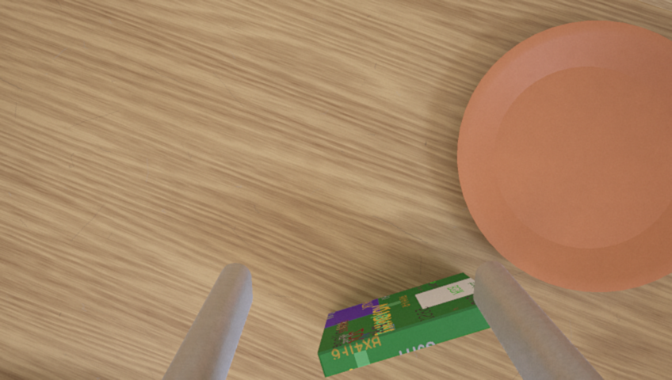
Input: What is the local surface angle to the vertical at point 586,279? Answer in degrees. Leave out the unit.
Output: 65
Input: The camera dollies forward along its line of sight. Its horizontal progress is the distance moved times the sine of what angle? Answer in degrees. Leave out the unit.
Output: 4
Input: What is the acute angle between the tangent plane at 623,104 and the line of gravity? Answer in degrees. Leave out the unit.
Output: 90
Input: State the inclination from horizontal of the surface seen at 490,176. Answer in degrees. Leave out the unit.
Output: 26
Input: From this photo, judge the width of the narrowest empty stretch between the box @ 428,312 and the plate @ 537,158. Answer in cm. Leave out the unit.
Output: 1.9
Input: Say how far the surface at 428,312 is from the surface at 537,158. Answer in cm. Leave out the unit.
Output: 10.0
